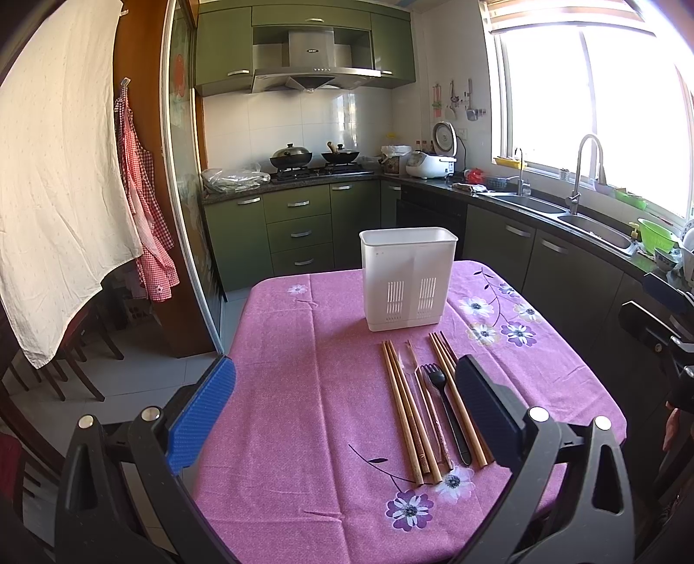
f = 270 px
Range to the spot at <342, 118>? About 204.2 centimeters.
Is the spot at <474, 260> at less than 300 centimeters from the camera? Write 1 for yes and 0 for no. 1
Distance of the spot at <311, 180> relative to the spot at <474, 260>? That's roughly 115.5 centimeters.
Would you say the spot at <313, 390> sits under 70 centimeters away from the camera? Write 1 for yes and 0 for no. 1
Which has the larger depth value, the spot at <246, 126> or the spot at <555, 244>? The spot at <246, 126> is deeper.
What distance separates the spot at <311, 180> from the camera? The spot at <311, 180> sits about 169.8 centimeters away.
